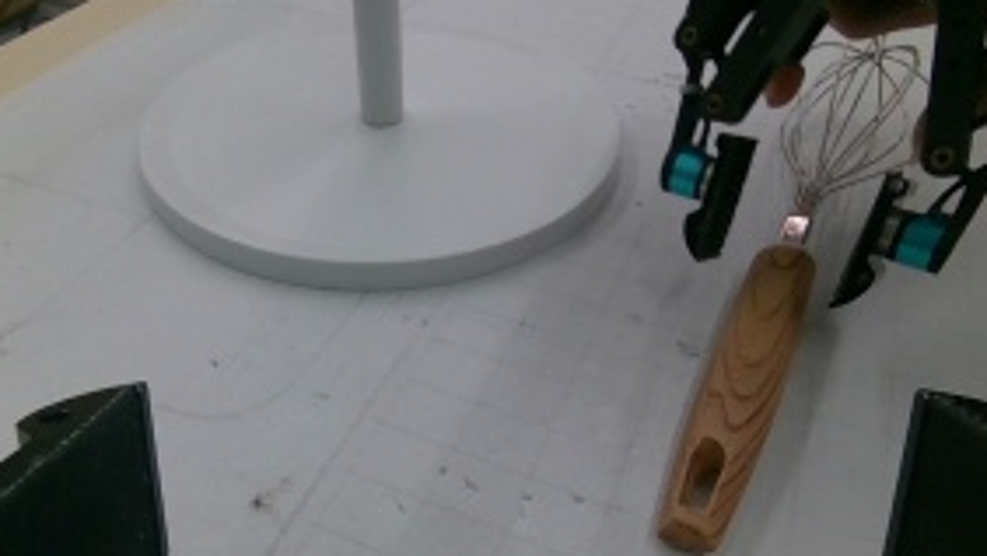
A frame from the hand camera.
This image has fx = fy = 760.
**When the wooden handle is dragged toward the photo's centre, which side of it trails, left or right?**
Right

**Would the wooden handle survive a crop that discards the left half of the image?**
Yes

